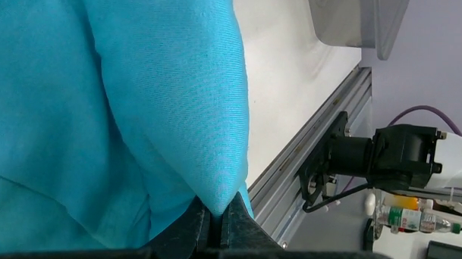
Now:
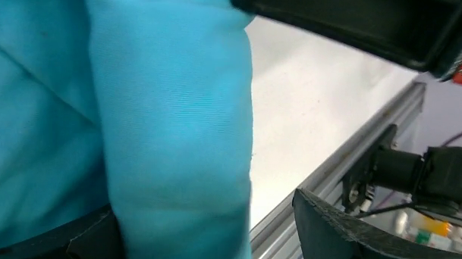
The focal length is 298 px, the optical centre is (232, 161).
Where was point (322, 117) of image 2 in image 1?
[265, 116]
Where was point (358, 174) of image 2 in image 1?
[313, 166]
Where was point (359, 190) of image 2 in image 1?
[316, 181]
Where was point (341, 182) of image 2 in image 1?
[297, 176]
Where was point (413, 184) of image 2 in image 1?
[366, 165]
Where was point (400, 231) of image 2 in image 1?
[370, 212]
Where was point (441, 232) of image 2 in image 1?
[412, 206]
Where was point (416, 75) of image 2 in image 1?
[361, 60]
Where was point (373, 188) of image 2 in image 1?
[333, 175]
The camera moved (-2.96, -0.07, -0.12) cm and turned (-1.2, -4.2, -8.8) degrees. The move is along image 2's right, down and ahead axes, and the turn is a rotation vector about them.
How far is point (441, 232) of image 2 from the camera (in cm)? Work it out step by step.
In image 1: (412, 206)
Lens distortion: small
With the camera's turn undone = (412, 206) rotated by (1.2, 4.2, 8.8) degrees = (433, 232)
Shift in x = 433 - 441 = -8 px, too small to triangulate
Estimated depth ≈ 93.4 cm
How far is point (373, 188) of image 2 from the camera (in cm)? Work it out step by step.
In image 1: (333, 175)
Lens distortion: small
With the camera's turn undone = (333, 175) rotated by (1.2, 4.2, 8.8) degrees = (355, 186)
Shift in x = 355 - 373 = -18 px
Pixels from centre = 355 - 232 = 123 px
Depth = (focal length · move right - pixels from centre · move ahead) / shift = (298 · (-2.96) - 123 · (-0.12)) / (-18) = (-882.08 - (-14.76)) / (-18) = -867.32 / (-18) = 48.2 cm
